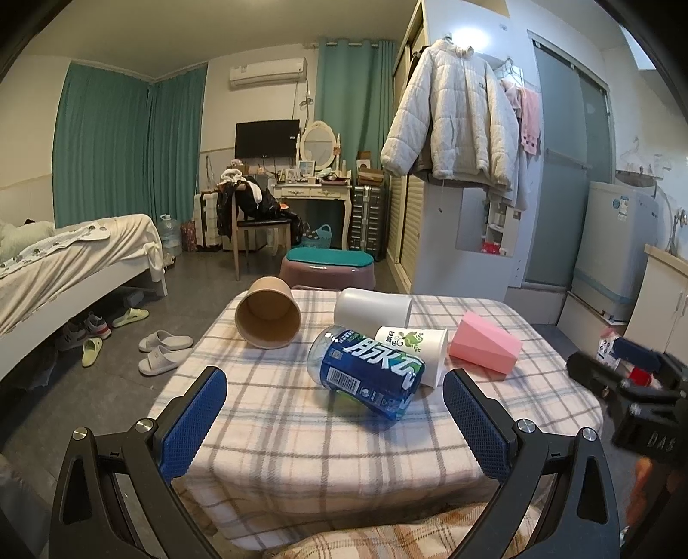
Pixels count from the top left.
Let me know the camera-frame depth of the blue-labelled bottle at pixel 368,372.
9.2 inches.
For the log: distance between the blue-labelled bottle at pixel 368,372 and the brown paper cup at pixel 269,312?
8.9 inches.
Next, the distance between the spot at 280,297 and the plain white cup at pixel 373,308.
5.6 inches.
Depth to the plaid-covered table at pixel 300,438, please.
8.7 inches.
